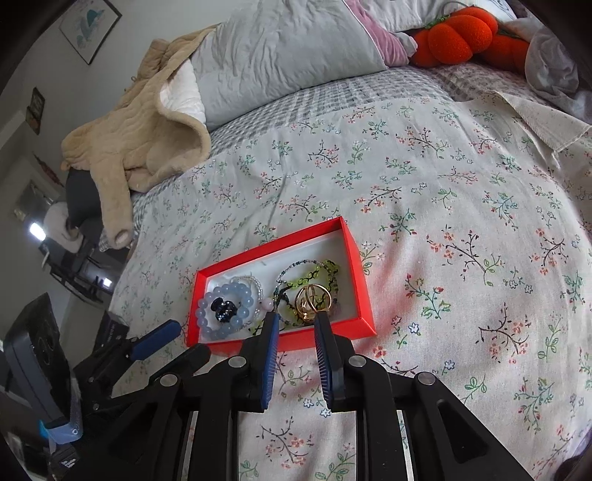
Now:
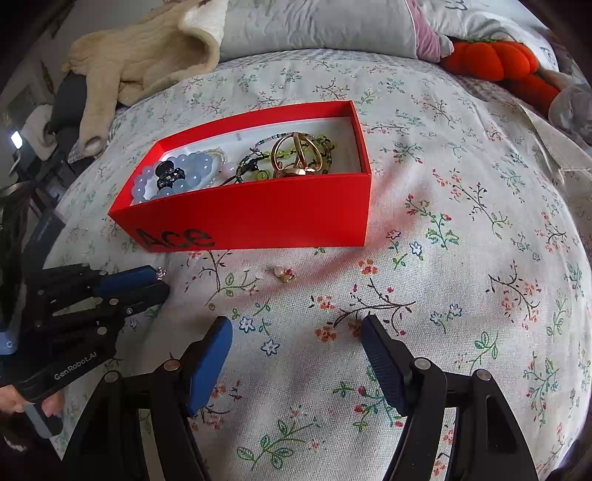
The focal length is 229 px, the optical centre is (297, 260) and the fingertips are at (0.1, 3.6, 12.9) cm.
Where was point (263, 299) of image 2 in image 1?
[315, 385]
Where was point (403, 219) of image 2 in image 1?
[403, 303]
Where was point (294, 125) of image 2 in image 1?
[302, 249]
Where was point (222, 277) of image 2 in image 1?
[285, 373]
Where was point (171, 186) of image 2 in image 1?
[229, 322]
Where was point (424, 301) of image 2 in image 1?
[424, 364]
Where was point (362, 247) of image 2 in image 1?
[374, 336]
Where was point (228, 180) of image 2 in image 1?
[269, 312]
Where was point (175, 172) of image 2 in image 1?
[227, 306]
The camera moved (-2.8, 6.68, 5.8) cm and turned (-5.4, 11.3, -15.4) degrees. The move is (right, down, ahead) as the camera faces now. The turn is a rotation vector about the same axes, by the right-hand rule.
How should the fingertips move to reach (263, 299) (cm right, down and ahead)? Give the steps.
In image 1: (315, 385)
Lens distortion: too large to triangulate
Depth ≈ 13.2 cm
Right of the camera = (x − centre x) × depth / focal length = (263 − 297) × 13.2 / 229 = -2.0 cm
Down from the camera = (y − centre y) × depth / focal length = (299 − 260) × 13.2 / 229 = 2.2 cm
Offset = (right, down, depth) − fingertips = (-2.0, 2.2, 13.2) − (0.1, 3.6, 12.9) = (-2.1, -1.4, 0.3) cm
Is that point where the fingertips would close? maybe
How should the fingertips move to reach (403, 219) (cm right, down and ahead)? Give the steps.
In image 1: (403, 303)
Lens distortion: too large to triangulate
Depth ≈ 14.5 cm
Right of the camera ≈ 7.4 cm
Down from the camera ≈ -2.9 cm
Offset = (right, down, depth) − fingertips = (7.4, -2.9, 14.5) − (0.1, 3.6, 12.9) = (7.3, -6.5, 1.6) cm
Is that point where the fingertips would close? no
